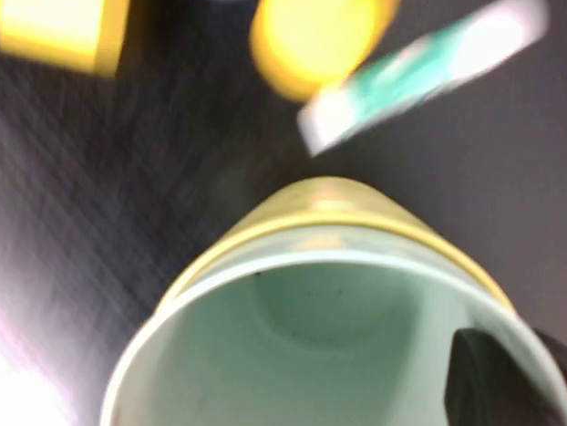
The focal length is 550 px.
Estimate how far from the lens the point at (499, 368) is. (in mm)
Approx. 95 millimetres
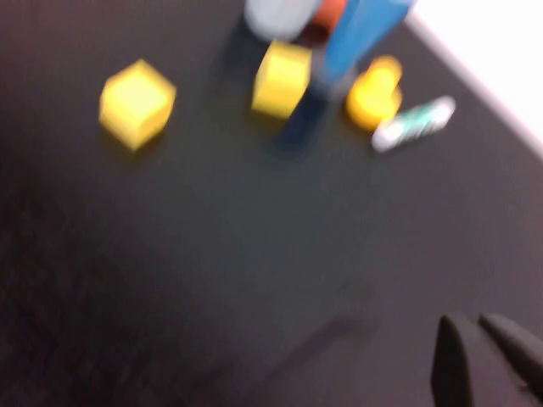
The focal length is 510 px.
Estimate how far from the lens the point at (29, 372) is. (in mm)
Approx. 289 millimetres
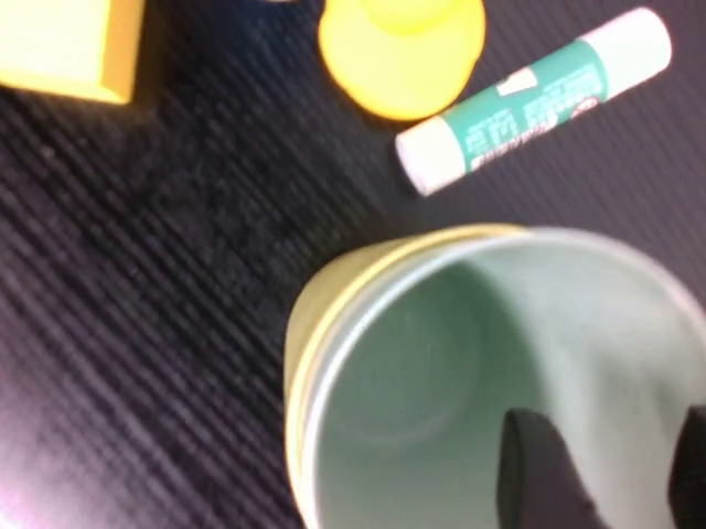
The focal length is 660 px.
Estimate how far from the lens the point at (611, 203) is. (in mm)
Approx. 224 millimetres
